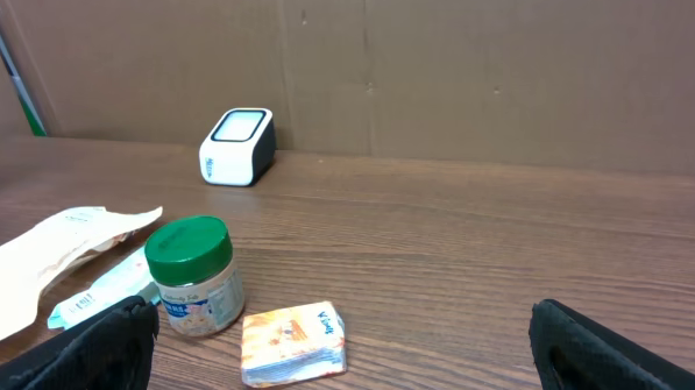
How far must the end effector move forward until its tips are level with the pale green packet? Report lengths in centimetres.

21.0

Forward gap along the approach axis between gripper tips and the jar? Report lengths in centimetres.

16.2

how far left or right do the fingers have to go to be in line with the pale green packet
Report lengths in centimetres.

left by 21.3

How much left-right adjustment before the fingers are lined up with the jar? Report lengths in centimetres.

left by 12.2

